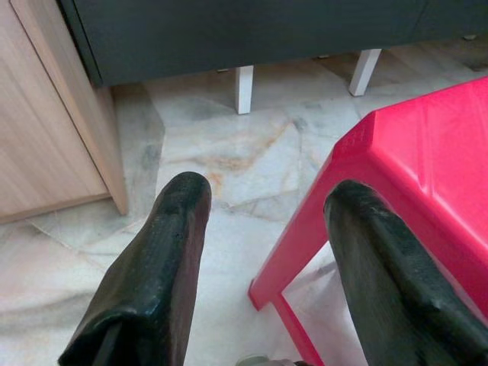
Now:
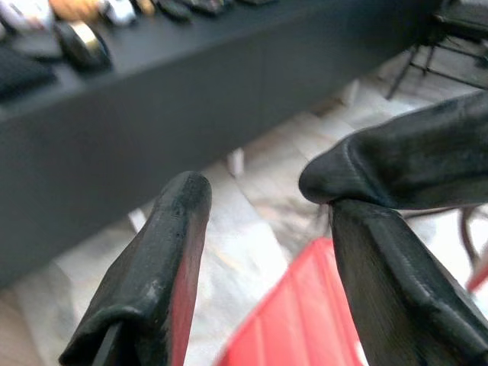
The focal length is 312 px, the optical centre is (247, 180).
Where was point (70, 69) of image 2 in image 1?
out of view
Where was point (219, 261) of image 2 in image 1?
[312, 162]
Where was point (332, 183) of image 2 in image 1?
moved
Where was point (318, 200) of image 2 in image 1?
on the gripper
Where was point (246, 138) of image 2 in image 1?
[394, 34]
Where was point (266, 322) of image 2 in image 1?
[427, 112]
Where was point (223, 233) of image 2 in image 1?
[324, 139]
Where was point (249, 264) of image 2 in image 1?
hidden
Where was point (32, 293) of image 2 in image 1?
[129, 126]
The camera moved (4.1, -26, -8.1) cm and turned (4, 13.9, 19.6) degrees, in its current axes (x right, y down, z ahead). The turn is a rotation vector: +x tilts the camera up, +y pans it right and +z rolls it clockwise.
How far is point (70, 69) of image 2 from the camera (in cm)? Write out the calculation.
In image 1: out of view, so can't triangulate
Estimated depth ~ 58.9 cm
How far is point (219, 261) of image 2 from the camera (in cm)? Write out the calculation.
In image 1: (312, 162)
Lens distortion: small
With the camera's turn undone = (312, 162) rotated by (-4, -13.9, -19.6) degrees = (231, 176)
Shift in y = 176 - 261 = -85 px
Pixels from centre = 176 - 180 = -4 px
Depth = (focal length * move down - pixels from centre * move ahead) / shift = (312 * (-26) - (-4) * (-8.1)) / (-85) = (-8112 - 32.4) / (-85) = -8144.4 / (-85) = 95.8 cm
